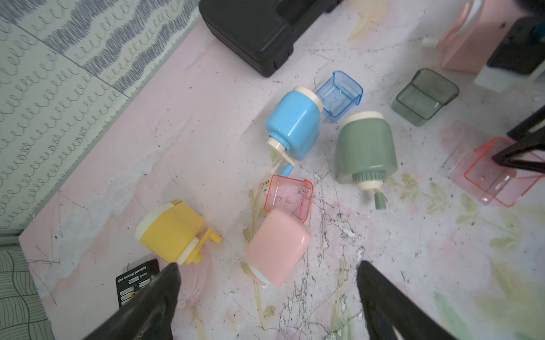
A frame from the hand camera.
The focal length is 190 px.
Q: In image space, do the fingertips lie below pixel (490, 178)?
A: Yes.
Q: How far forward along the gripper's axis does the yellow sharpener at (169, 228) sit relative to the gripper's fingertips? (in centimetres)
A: About 11.8 cm, forward only.
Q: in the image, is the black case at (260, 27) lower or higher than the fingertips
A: In the image, the black case at (260, 27) appears higher than the fingertips.
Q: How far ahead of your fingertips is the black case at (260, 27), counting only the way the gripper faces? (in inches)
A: Something like 11.7 in.
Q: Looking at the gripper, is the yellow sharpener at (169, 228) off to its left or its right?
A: Left!
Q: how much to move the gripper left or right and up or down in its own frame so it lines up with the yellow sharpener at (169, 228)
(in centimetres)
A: Go 12.5 cm to the left and 8.7 cm down.
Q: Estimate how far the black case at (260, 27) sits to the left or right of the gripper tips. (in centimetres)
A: 1.3 cm to the left.
